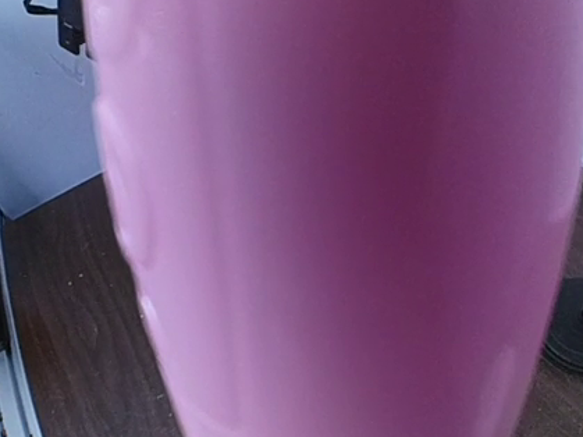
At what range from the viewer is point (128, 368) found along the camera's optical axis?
42.9 centimetres

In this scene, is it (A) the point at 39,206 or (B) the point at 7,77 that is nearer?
(B) the point at 7,77

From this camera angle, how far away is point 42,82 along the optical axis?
2.074 ft

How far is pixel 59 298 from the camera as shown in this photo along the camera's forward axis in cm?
51.2

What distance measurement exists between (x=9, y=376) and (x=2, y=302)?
118mm

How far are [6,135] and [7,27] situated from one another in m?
0.165

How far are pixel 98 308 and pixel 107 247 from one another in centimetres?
10.0

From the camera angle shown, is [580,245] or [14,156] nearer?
[580,245]

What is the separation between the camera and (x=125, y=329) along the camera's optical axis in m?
0.467

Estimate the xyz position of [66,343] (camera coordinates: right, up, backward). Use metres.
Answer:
(-0.246, -0.133, -0.461)

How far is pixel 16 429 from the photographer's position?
38.5cm

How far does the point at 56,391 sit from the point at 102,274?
0.157 m

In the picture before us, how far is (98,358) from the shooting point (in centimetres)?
44.2

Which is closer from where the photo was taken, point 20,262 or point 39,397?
point 39,397

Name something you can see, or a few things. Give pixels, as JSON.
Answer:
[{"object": "pink microphone", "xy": [334, 221]}]

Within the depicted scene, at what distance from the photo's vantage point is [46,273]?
1.805 ft

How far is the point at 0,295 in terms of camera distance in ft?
1.719

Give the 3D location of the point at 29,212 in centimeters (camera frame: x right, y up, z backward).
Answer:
(-40.7, 0.9, -65.9)
